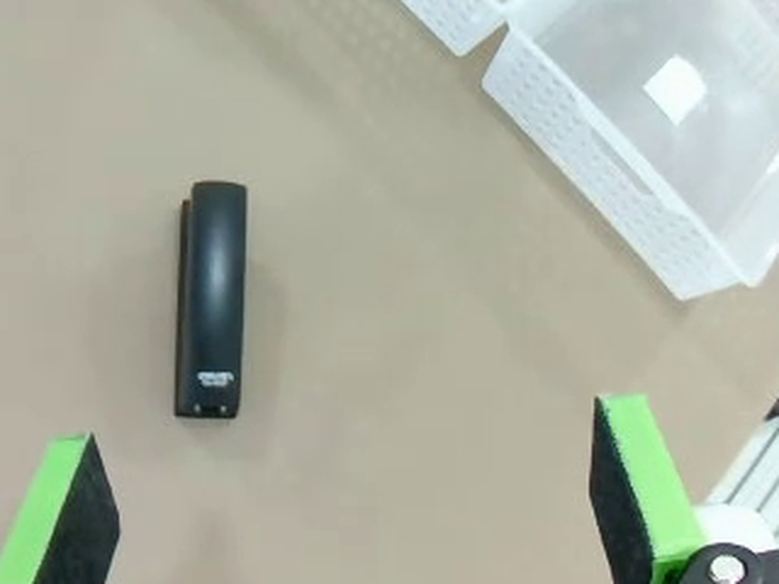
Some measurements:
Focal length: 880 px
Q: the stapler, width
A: 0.03 m
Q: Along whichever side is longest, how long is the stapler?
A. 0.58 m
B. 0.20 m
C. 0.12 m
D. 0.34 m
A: C.
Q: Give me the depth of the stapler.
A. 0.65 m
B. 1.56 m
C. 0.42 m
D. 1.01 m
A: C.
